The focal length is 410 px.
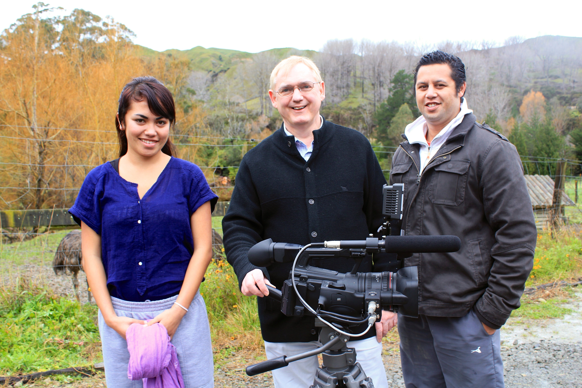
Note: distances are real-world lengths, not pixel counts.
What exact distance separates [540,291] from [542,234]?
2630mm

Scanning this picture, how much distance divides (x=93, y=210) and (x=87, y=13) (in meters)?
33.7

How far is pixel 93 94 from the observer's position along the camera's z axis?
13750 millimetres

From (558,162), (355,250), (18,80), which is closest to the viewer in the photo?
(355,250)

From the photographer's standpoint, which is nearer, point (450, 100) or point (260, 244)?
point (260, 244)

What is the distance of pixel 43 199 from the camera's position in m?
11.4

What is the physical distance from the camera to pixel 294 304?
1.40 m

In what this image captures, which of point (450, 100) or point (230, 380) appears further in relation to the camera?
point (230, 380)

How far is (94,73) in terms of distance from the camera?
14.4 m

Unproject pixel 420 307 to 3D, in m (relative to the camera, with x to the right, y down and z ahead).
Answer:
(0.68, 0.59, 2.13)

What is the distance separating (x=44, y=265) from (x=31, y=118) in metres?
8.45

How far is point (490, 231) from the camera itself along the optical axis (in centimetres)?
206

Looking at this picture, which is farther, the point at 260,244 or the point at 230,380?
the point at 230,380

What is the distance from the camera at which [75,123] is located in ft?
44.8

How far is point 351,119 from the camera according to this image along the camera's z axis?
179 ft

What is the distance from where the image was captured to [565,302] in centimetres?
490

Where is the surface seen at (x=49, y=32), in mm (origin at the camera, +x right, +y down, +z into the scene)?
(-12495, -8366, 20984)

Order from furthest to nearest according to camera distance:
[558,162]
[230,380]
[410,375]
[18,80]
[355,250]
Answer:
[18,80] → [558,162] → [230,380] → [410,375] → [355,250]

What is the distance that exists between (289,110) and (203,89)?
58088 millimetres

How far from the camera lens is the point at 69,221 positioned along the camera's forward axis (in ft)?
19.3

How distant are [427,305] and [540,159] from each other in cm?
3317

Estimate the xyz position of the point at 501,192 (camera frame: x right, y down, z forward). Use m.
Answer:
(1.01, -0.01, 1.95)

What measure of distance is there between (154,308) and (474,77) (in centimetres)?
7691
